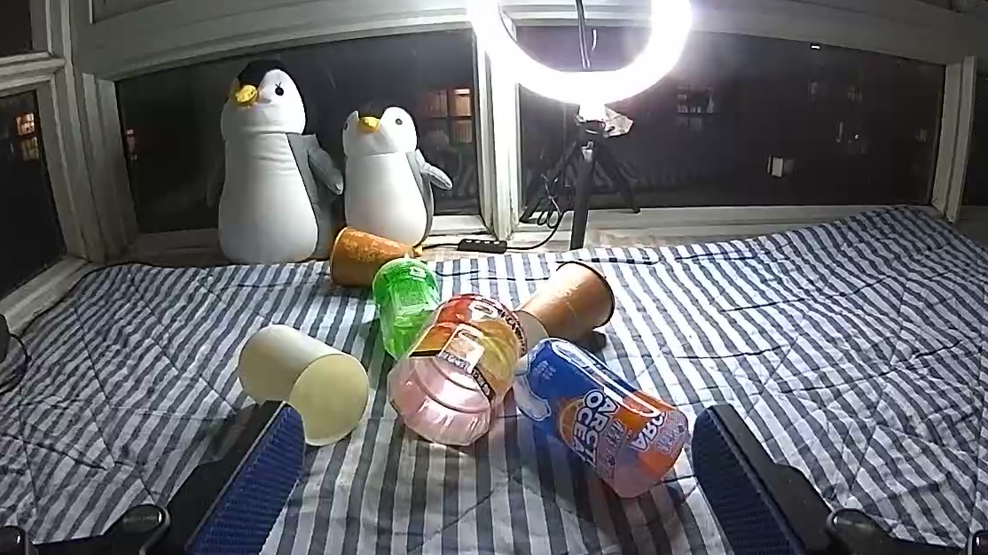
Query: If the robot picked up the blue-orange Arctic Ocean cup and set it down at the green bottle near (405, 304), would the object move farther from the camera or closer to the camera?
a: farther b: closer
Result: a
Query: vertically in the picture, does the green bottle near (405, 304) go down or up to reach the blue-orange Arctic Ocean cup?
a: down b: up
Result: a
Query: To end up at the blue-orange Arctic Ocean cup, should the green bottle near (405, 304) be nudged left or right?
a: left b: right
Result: b
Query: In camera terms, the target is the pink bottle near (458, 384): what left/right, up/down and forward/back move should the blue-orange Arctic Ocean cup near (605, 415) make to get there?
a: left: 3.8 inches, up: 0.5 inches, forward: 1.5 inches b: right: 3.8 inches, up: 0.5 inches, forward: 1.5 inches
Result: a
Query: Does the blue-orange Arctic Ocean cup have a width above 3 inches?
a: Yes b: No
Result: b
